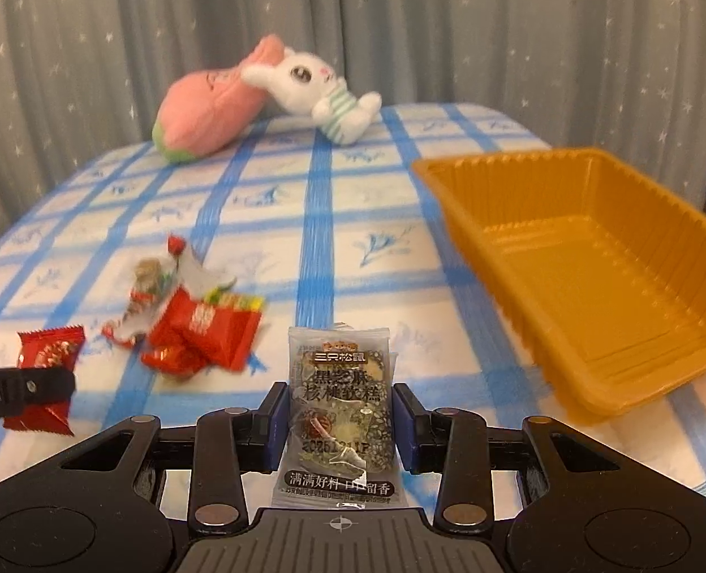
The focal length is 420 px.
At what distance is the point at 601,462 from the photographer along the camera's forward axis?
0.068 m

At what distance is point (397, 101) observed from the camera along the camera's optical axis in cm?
76.2

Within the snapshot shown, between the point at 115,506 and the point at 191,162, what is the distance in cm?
61.8

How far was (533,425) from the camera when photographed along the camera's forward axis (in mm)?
84

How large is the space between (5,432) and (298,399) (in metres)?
0.253

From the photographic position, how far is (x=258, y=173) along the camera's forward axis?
0.519m

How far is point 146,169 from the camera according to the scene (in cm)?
60.0

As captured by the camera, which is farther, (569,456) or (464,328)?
(464,328)

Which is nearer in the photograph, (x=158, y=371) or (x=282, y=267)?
(x=158, y=371)

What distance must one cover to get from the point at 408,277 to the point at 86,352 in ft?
0.845

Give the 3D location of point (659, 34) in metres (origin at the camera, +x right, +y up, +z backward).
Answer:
(0.734, 0.598, -0.674)

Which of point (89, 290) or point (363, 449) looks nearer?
point (363, 449)

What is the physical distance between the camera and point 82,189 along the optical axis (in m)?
0.574

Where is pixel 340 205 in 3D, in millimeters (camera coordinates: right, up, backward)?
(-13, 82, -423)

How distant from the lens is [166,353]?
0.246m

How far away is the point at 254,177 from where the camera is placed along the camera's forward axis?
0.504m

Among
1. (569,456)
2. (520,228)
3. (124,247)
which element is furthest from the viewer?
(124,247)

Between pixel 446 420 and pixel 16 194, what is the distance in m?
1.194

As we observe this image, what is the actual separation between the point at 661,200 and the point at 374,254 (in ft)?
0.846

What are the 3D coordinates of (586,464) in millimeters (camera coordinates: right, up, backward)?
(47, -35, -71)

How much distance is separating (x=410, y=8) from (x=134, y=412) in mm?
781

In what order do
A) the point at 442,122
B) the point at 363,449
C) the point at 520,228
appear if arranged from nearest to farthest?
1. the point at 363,449
2. the point at 520,228
3. the point at 442,122

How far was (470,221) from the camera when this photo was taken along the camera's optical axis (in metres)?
0.258
